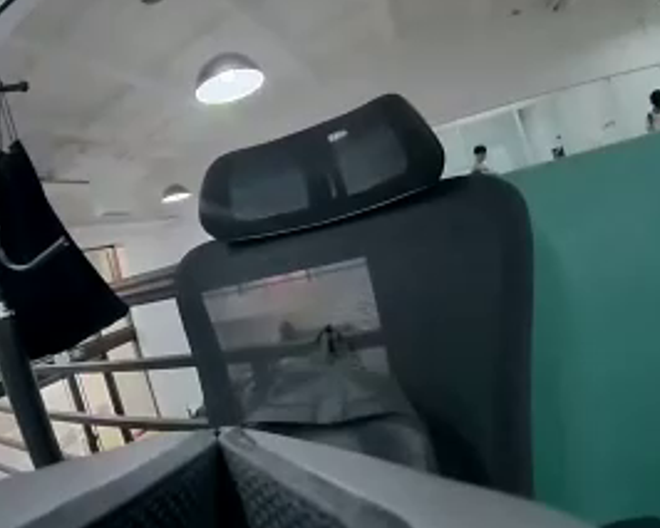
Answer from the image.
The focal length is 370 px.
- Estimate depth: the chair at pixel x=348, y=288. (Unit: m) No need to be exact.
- That's 0.53 metres.
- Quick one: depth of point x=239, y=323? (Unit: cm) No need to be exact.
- Estimated at 56 centimetres.
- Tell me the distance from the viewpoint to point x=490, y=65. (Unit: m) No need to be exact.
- Looks like 5.01 metres.
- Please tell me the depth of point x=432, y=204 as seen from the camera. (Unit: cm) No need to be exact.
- 51 centimetres, roughly.
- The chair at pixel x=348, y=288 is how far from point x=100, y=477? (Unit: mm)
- Just about 474 millimetres.
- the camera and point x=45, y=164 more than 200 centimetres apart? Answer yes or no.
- yes
